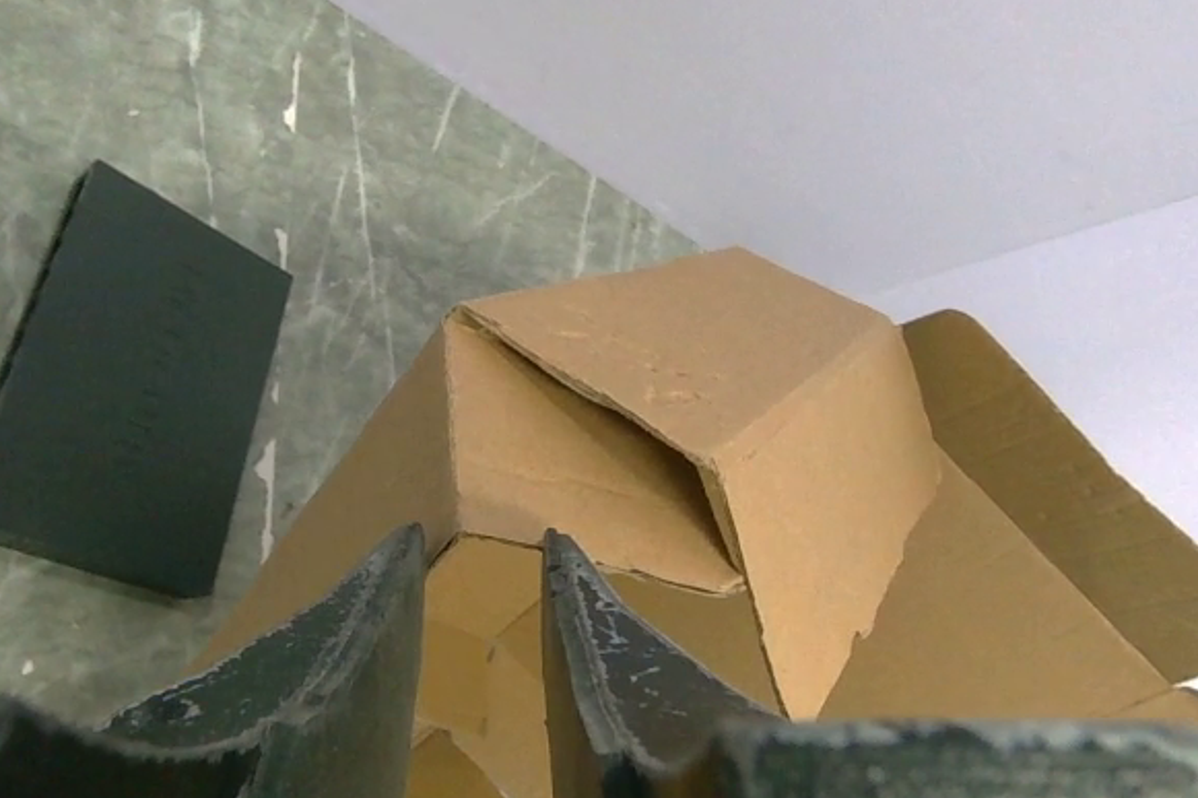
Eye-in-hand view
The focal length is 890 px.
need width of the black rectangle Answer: 10.1 centimeters
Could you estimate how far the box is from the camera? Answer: 24.0 centimeters
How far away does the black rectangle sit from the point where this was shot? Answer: 34.3 centimeters
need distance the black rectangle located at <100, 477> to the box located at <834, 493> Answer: 26.7 centimeters
